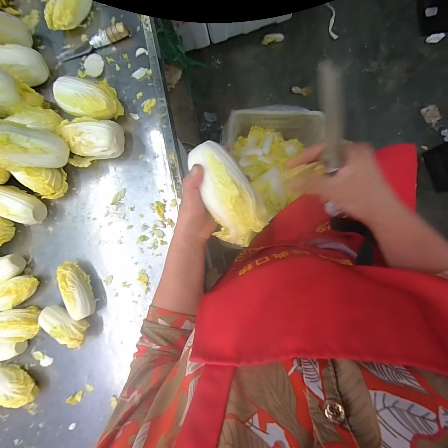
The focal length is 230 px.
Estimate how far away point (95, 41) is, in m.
0.522
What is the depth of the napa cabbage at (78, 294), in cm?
48.4
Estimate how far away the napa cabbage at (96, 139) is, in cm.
49.6
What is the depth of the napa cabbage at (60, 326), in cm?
48.1
